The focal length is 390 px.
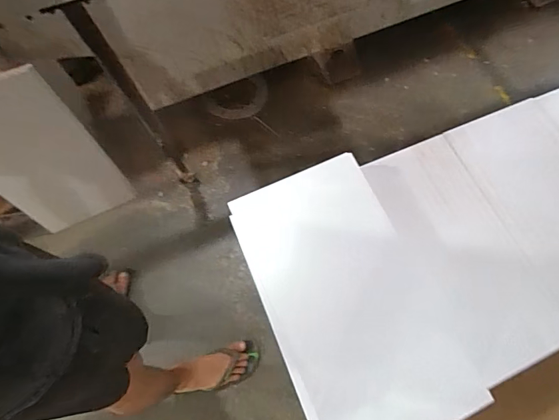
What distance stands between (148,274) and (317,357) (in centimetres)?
79.7

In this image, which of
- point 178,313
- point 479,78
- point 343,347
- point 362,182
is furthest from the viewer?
point 479,78

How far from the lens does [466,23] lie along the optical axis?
5.313 feet

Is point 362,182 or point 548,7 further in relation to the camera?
point 548,7

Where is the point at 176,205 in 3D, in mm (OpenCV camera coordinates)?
(-372, -19, 1519)

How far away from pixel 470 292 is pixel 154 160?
1.228m

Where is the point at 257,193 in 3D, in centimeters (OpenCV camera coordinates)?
(-4.4, -3.7, 88.9)

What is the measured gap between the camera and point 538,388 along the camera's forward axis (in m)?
1.017

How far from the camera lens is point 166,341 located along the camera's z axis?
128.1 cm

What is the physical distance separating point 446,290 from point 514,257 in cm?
19.1

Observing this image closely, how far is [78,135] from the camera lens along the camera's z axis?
1.271 metres

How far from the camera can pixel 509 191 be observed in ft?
2.955

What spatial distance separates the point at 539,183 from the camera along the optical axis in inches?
35.32

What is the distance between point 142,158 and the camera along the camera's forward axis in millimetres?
1566

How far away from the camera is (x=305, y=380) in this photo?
0.767 meters

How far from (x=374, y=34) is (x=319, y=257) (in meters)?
1.149

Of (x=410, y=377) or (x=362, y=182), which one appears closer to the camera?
(x=410, y=377)

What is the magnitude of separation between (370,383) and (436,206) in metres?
0.429

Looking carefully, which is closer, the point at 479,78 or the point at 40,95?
the point at 40,95

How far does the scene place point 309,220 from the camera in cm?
87.4

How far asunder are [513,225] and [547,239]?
0.081 meters

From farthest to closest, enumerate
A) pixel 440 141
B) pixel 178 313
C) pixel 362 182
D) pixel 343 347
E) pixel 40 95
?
1. pixel 178 313
2. pixel 40 95
3. pixel 440 141
4. pixel 362 182
5. pixel 343 347

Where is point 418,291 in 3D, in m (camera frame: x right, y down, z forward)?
(0.306, 0.177, 0.815)
